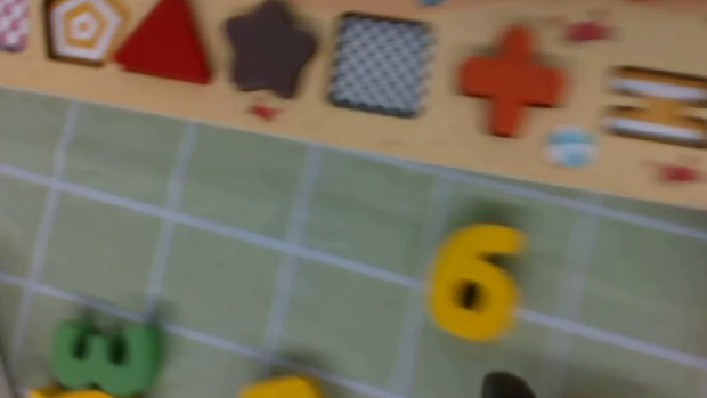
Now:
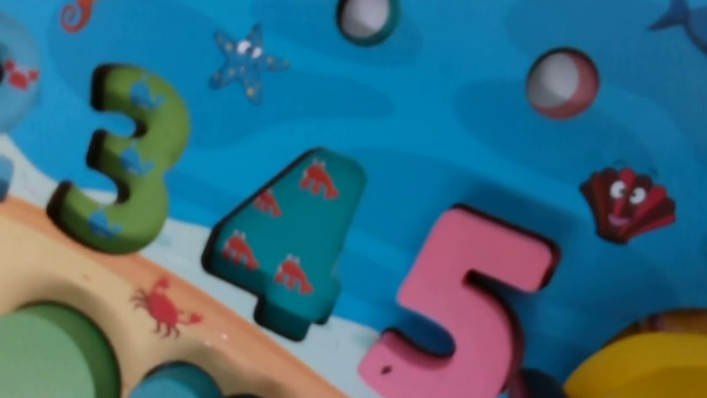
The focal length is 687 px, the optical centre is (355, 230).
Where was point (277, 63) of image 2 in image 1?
out of view
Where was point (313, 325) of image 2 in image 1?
out of view
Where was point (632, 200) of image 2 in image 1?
out of view
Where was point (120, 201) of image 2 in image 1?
out of view
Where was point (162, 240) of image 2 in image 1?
out of view
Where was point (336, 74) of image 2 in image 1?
out of view
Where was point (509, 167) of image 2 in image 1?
out of view
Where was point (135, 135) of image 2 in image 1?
out of view
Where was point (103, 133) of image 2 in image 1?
out of view
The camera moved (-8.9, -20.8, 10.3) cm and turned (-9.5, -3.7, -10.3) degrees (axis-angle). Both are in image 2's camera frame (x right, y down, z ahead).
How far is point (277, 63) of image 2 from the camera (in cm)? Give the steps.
Same point in image 1: out of view, so can't triangulate
Depth by eye: about 11.5 cm
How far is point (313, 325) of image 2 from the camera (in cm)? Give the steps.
Same point in image 1: out of view, so can't triangulate
Depth by eye: about 11.8 cm
